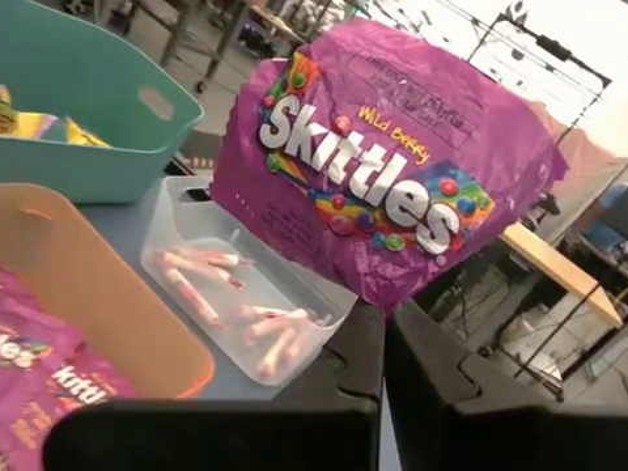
Input: For my lab report, what is the width of the magenta packet seen at column 403, row 156, in inches? Leave out the unit.
Output: 2.9
Input: What depth does the camera see the magenta packet seen at column 403, row 156 at, in inches? Leave out the unit.
Output: 4.0
